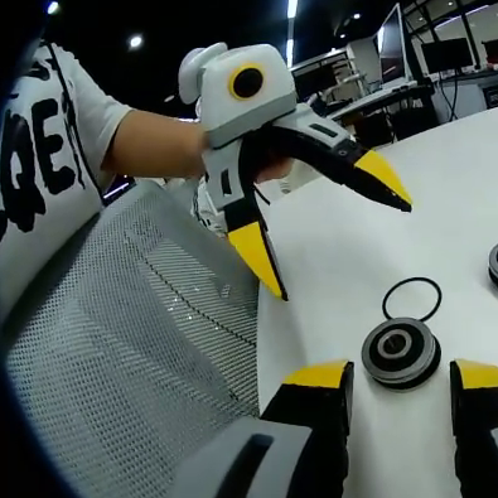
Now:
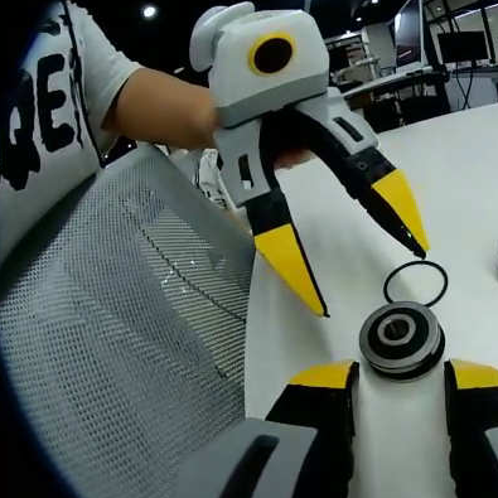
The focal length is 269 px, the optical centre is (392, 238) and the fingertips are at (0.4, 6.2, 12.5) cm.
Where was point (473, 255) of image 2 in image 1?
[463, 267]
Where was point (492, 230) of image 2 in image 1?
[481, 241]
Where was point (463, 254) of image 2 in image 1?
[454, 266]
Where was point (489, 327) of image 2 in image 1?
[482, 334]
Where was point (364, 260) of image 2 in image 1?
[362, 279]
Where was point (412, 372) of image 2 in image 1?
[411, 382]
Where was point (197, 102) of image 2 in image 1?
[190, 138]
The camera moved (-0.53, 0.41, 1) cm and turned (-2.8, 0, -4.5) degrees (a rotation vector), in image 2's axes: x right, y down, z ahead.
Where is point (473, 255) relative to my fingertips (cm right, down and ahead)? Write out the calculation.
Match in image 1: (463, 267)
Lens distortion: small
Corrected for the turn = (463, 267) rotated by (2.8, 0, 4.5) degrees = (461, 259)
Shift in x = 461 − 473 = -12 px
Pixels from centre = 461 − 392 = 69 px
Depth = (focal length × move right − pixels from centre × move ahead) / shift = (269 × (-0.53) − 69 × 1) / (-12) = (-142.57 − 69) / (-12) = -211.57 / (-12) = 17.6 cm
Right of the camera ≈ 5.5 cm
Down from the camera ≈ 1.2 cm
From the fingertips = (right, down, depth) − fingertips = (5.5, 1.2, 17.6) − (0.4, 6.2, 12.5) = (5.1, -5.0, 5.1) cm
If I closed now, would that point be between the fingertips? no
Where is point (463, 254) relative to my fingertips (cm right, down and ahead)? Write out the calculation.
Match in image 1: (454, 266)
Lens distortion: small
Corrected for the turn = (454, 266) rotated by (2.8, 0, 4.5) degrees = (452, 258)
Shift in x = 452 − 463 = -11 px
Pixels from centre = 452 − 392 = 60 px
Depth = (focal length × move right − pixels from centre × move ahead) / shift = (269 × (-0.53) − 60 × 1) / (-11) = (-142.57 − 60) / (-11) = -202.57 / (-11) = 18.4 cm
Right of the camera = (x − centre x) × depth / focal length = (463 − 392) × 18.4 / 269 = 4.9 cm
Down from the camera = (y − centre y) × depth / focal length = (254 − 238) × 18.4 / 269 = 1.1 cm
From the fingertips = (right, down, depth) − fingertips = (4.9, 1.1, 18.4) − (0.4, 6.2, 12.5) = (4.5, -5.1, 5.9) cm
If I closed now, would that point be between the fingertips? no
